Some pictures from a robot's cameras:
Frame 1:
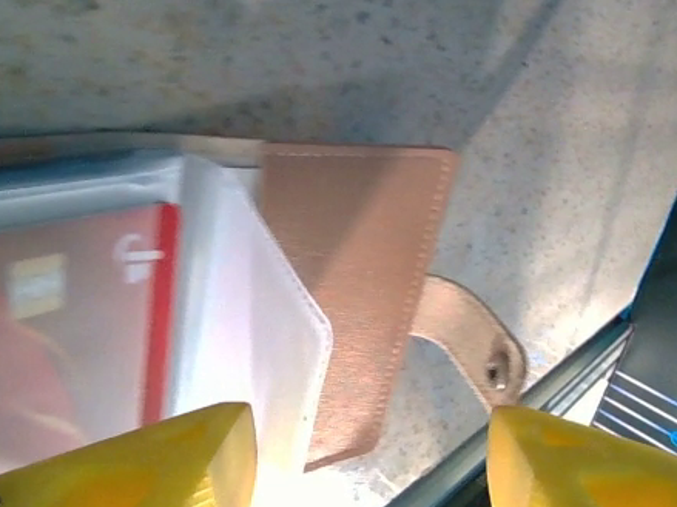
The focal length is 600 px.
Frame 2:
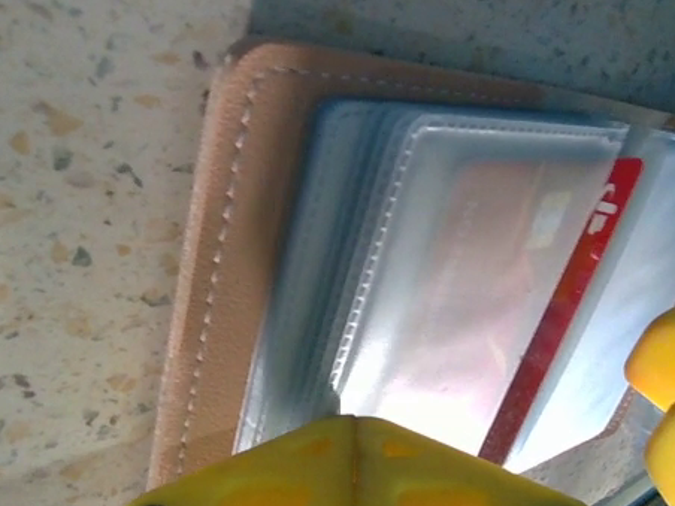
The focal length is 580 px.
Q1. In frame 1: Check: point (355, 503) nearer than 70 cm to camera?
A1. Yes

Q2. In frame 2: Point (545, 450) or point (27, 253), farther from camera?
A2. Point (545, 450)

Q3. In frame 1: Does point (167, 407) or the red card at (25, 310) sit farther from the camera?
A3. Point (167, 407)

